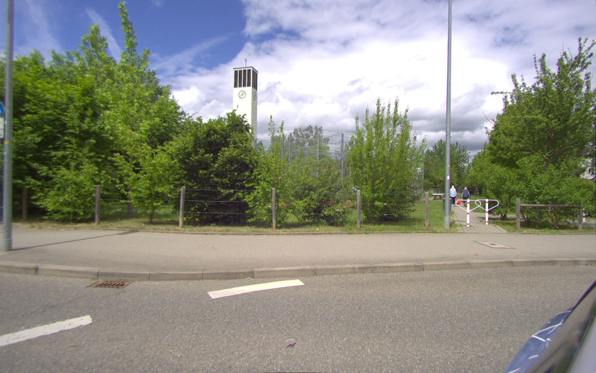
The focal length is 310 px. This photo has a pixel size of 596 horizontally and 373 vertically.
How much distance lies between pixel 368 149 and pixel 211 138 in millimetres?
4639

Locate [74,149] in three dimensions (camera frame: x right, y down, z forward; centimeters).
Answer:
(-640, -93, 900)

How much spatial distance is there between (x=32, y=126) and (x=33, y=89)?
1061 millimetres

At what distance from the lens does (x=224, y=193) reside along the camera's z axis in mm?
8530

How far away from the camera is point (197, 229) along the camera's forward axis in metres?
7.82

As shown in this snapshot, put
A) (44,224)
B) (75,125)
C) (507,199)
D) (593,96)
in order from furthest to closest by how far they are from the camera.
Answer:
(507,199) > (593,96) > (75,125) > (44,224)

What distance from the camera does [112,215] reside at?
1087 cm

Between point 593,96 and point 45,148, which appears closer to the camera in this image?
point 45,148

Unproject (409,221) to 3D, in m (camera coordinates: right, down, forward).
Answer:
(4.00, 1.27, 10.62)

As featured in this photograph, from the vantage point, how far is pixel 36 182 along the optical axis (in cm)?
878

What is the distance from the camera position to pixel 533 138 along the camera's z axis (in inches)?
484

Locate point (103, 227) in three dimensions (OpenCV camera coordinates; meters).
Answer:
(-4.90, 1.10, 7.92)

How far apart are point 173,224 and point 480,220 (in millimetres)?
11571

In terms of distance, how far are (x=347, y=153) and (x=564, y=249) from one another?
222 inches

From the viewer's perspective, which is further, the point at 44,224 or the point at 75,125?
the point at 75,125

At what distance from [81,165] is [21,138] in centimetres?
155

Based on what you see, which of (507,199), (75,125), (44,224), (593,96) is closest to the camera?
(44,224)

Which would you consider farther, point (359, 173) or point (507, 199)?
point (507, 199)

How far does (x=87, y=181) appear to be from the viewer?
8.88 metres

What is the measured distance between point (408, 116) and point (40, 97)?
11.1 meters

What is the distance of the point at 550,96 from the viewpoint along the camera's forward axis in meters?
12.5

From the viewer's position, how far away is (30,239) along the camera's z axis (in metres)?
6.64

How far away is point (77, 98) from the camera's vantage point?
9148 millimetres
